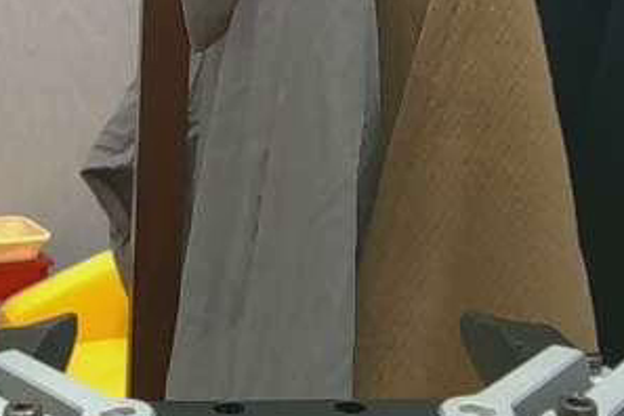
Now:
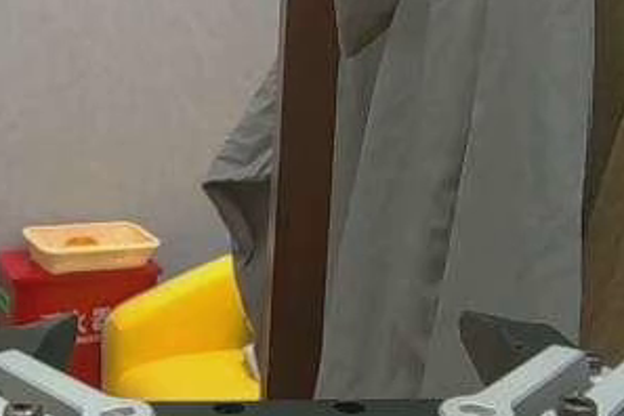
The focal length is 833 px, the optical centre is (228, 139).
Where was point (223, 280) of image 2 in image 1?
[111, 270]
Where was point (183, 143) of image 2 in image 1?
[73, 138]
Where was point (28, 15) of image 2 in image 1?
out of view
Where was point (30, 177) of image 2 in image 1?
out of view
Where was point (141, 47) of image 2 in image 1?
[30, 43]
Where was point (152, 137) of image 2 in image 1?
[42, 132]
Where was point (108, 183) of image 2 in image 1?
out of view
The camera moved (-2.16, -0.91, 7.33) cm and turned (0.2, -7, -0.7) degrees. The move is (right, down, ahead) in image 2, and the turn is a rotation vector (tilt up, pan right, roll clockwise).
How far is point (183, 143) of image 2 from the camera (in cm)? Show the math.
In image 1: (73, 138)
Lens distortion: small
Corrected for the turn = (73, 138) rotated by (-0.2, 7, 0.7) degrees = (176, 140)
Disparity in x = 176 - 183 = -7 px, too small to triangulate
Estimated depth ≈ 216.7 cm
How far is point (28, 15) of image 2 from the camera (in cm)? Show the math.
In image 1: out of view, so can't triangulate
Estimated depth ≈ 193.1 cm
